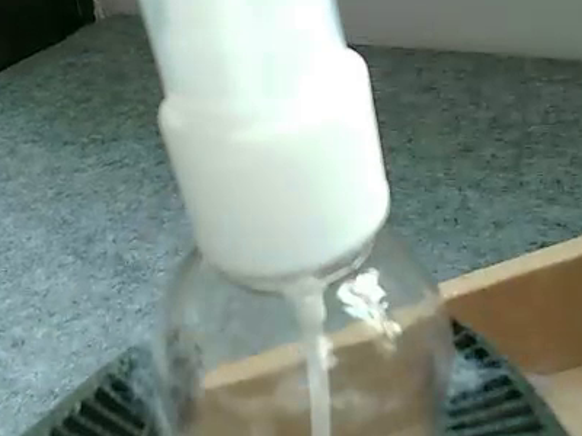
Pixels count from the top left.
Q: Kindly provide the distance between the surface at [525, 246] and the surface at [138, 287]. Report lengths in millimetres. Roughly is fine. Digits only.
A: 133
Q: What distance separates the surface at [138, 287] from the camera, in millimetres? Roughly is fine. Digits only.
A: 232
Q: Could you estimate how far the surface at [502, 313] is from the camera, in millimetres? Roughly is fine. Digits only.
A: 164
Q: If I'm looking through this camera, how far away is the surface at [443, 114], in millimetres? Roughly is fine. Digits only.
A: 307
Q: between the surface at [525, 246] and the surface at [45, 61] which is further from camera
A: surface at [45, 61]
